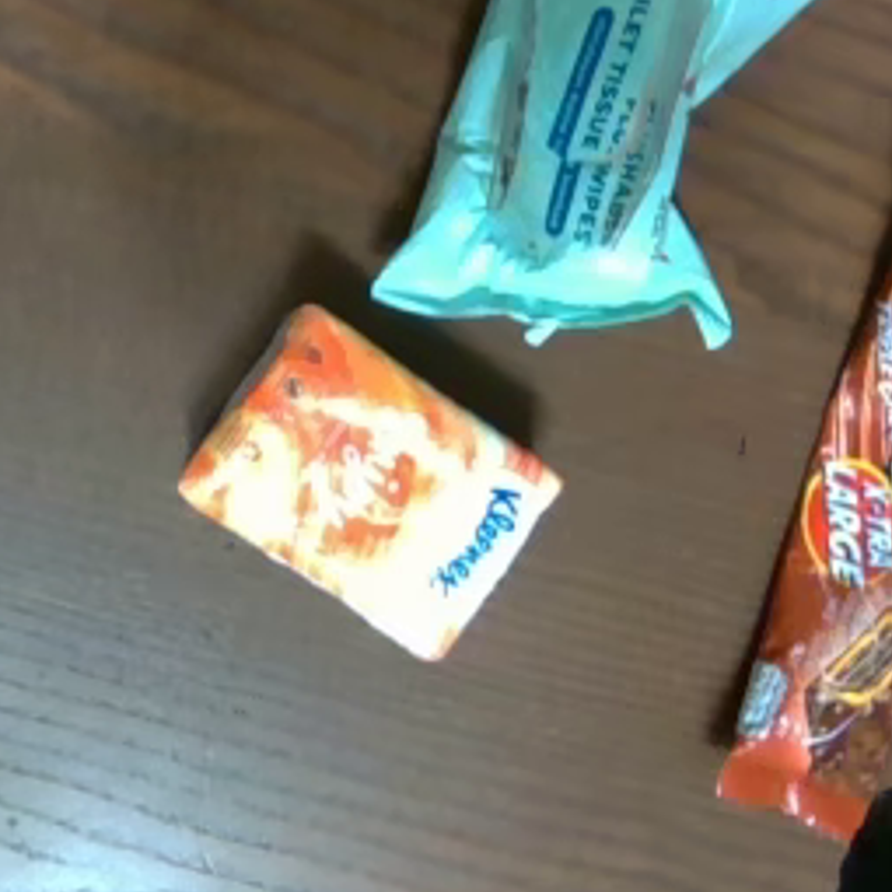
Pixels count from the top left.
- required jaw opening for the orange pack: 5.2 cm
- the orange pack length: 7.5 cm
